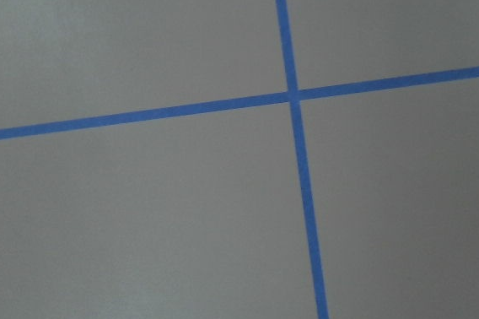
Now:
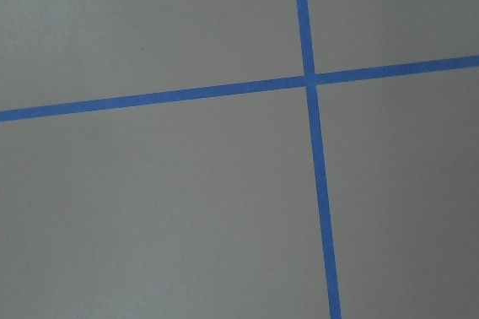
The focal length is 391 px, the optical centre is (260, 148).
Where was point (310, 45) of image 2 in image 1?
[293, 62]
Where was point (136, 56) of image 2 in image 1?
[126, 76]
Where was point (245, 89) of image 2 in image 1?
[232, 106]
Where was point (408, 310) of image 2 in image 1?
[393, 315]
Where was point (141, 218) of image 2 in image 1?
[133, 232]
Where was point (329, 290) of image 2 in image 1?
[316, 298]
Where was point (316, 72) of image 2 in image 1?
[299, 87]
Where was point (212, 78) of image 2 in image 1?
[200, 95]
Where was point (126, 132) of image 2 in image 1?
[118, 149]
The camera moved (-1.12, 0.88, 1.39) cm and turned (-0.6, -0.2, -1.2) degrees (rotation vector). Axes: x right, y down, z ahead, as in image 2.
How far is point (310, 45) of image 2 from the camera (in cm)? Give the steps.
Same point in image 1: (293, 62)
Lens distortion: small
With the camera's turn undone = (293, 62) rotated by (0.6, 0.2, 1.2) degrees = (296, 58)
Shift in x = 296 − 310 = -14 px
Pixels from centre = 296 − 260 = 36 px
Depth = (focal length × move right − pixels from centre × move ahead) ÷ shift = (391 × (-1.12) − 36 × 1.39) ÷ (-14) = (-437.92 − 50.04) ÷ (-14) = -487.96 ÷ (-14) = 34.9 cm
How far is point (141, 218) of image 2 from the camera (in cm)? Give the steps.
Same point in image 1: (133, 232)
Lens distortion: small
With the camera's turn undone = (133, 232) rotated by (0.6, 0.2, 1.2) degrees = (133, 225)
Shift in x = 133 − 141 = -8 px, too small to triangulate
Estimated depth ≈ 36.6 cm
